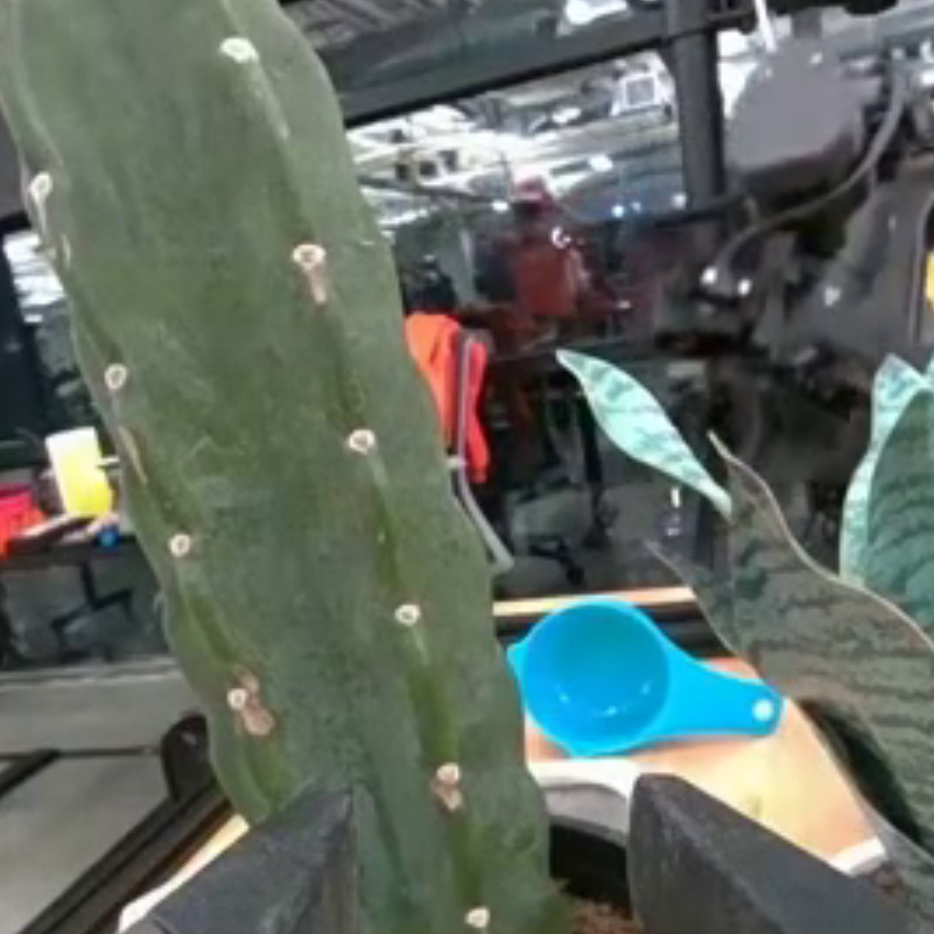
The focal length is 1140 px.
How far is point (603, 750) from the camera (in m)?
0.64
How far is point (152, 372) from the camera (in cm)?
18.7
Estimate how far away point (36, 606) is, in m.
3.77
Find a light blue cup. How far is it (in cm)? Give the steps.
Pixel: (620, 694)
Opposite edges: (635, 609), (653, 741)
Size in pixels = sqrt((653 - 635)^2 + (741 - 609)^2) = 133 px
Physical size ≈ 7.4 cm
Depth = focal length * physical size / size in pixels = 1140 * 7.4 / 133 = 63.4 cm
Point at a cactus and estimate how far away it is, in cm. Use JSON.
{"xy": [159, 85], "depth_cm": 17.7}
